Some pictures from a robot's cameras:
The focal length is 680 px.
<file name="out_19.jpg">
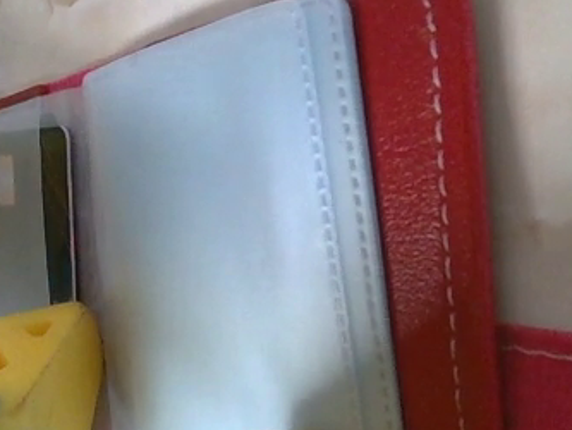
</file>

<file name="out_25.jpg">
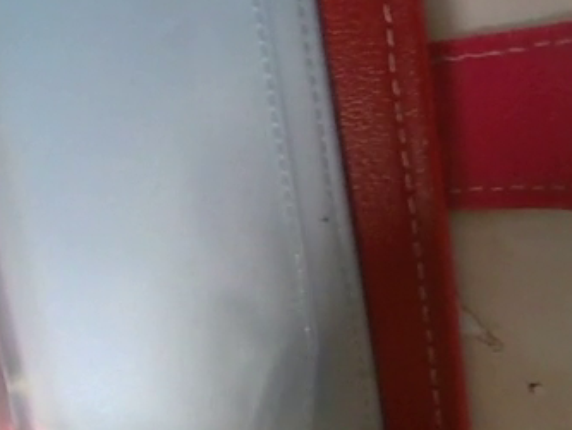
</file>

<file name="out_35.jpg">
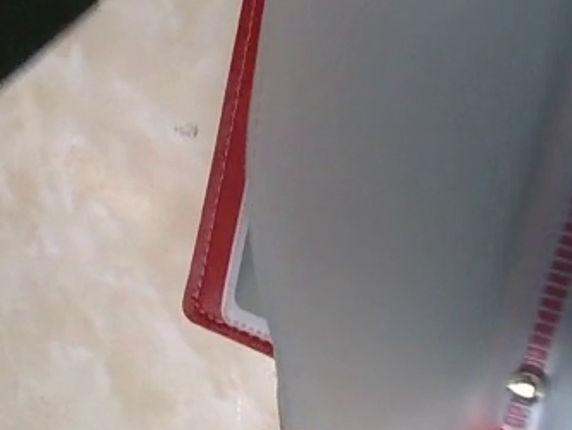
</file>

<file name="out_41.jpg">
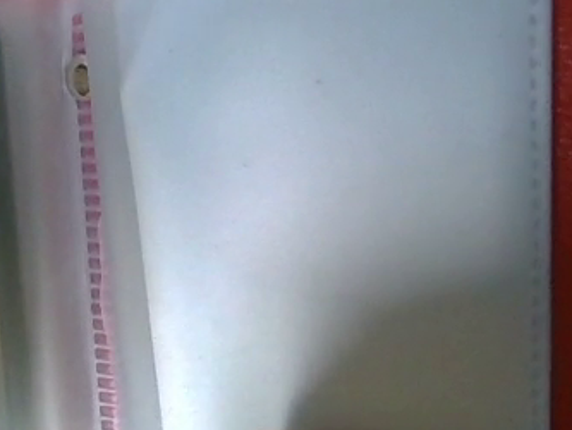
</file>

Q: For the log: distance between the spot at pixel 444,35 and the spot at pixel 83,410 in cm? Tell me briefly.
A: Around 8.1 centimetres.
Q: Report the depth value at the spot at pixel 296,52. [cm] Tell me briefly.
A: Around 8.2 centimetres.
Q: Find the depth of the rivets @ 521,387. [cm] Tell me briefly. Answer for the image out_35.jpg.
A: About 13.3 centimetres from the camera.
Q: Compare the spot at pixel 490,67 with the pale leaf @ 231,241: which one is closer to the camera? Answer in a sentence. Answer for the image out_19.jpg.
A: The spot at pixel 490,67 sits closer.
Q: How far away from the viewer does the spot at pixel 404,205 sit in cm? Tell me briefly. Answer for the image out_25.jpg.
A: Around 8.9 centimetres.
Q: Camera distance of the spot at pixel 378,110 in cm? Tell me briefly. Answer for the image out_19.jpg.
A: 8.1 centimetres or so.
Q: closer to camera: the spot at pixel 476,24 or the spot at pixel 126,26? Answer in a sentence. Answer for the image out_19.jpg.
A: The closer one is the spot at pixel 476,24.
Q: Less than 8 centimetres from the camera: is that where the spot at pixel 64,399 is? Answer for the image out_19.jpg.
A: No
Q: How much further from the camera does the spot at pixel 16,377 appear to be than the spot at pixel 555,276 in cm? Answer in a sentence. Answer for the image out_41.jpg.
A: It's 3.4 centimetres deeper.
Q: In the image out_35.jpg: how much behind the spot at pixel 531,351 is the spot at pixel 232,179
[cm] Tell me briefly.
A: About 3.2 centimetres.
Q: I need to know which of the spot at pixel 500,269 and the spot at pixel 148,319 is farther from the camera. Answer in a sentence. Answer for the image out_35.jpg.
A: The spot at pixel 148,319 is further away.
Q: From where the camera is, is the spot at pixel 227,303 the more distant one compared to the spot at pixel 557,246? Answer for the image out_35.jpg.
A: Yes
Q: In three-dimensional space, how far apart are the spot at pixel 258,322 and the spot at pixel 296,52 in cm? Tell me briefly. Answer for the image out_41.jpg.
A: Looks like 3.5 centimetres.
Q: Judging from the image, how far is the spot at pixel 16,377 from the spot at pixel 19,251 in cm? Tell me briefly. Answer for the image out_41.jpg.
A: Looks like 2.1 centimetres.
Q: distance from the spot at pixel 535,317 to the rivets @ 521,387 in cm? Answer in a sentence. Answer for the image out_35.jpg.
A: My estimate is 1.5 centimetres.
